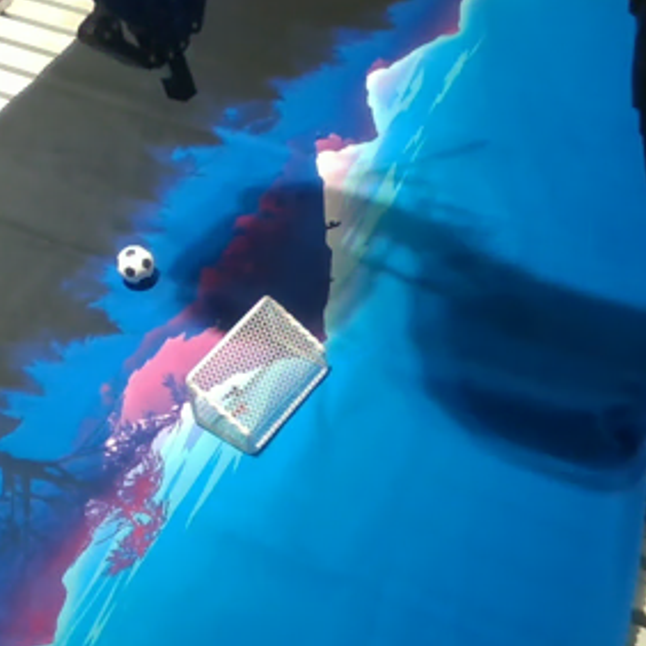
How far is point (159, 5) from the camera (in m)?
0.78
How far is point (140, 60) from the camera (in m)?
0.78
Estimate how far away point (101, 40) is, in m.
0.75
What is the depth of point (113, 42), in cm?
75.4
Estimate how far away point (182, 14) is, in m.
0.79
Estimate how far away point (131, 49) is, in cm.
76.8
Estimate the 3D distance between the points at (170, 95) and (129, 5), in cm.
8.5
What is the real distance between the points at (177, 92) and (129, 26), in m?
0.06
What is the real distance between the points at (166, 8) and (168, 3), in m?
0.008
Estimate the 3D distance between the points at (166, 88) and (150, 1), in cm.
8.0
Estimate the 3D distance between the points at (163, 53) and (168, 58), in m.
0.006
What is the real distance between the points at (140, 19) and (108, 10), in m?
0.03
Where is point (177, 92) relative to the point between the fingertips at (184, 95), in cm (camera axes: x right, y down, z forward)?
-0.4, 0.1, -1.5
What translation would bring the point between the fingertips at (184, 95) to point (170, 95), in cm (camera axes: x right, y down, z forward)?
-0.9, 0.3, -1.6
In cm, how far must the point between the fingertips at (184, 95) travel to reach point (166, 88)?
1.9
